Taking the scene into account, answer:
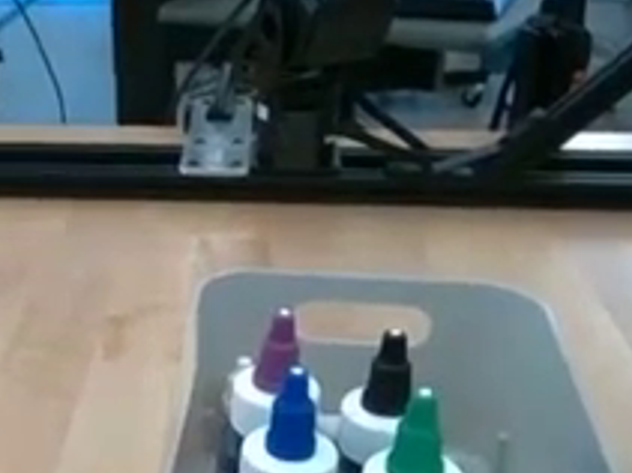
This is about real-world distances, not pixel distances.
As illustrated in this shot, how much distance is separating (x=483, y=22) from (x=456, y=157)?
254 mm

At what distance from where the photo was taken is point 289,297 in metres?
0.414

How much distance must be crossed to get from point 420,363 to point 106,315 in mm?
200

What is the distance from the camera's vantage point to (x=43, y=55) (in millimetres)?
3185

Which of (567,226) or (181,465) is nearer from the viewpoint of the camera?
(181,465)

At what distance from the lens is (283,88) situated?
2.311ft

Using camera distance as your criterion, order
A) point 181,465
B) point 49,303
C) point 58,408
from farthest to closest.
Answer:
1. point 49,303
2. point 58,408
3. point 181,465

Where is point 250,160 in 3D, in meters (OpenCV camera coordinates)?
(-0.051, -0.055, 0.726)

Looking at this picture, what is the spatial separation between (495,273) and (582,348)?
3.71 inches

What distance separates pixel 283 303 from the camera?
0.415 m

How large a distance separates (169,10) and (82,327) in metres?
0.604

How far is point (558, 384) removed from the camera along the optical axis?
368 millimetres

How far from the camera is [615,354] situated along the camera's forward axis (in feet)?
1.775

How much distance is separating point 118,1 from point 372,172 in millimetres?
495

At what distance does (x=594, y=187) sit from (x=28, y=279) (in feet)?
1.291

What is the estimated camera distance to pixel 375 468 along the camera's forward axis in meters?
0.270

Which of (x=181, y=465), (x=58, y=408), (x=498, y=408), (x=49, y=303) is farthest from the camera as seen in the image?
(x=49, y=303)

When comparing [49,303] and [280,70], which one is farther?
[280,70]

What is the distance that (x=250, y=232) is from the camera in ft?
2.186

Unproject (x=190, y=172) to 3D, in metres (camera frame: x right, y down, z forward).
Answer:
(-0.092, -0.047, 0.709)

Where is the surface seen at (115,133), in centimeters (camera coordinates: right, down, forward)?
(-16.8, -8.7, 80.8)

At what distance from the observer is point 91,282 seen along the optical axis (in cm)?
57.9

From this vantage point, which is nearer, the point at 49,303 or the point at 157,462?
the point at 157,462
